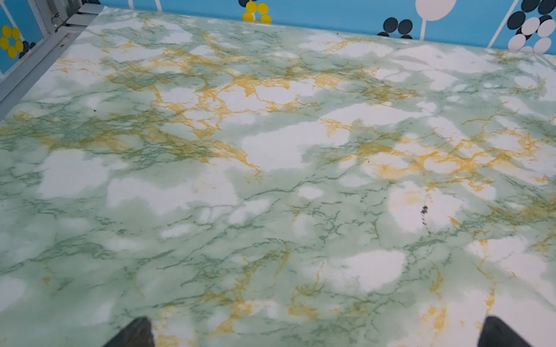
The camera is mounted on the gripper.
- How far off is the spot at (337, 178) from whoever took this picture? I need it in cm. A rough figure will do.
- I'd estimate 25 centimeters.
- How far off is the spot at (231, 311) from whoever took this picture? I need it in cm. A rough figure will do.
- I'd estimate 19 centimeters.
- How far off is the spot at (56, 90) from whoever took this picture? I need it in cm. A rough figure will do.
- I'd estimate 30 centimeters.
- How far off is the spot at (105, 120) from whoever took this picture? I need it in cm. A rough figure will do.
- I'd estimate 28 centimeters.
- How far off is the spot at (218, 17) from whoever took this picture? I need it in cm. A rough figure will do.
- I'd estimate 44 centimeters.
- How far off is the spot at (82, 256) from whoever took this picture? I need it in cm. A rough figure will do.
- I'd estimate 21 centimeters.
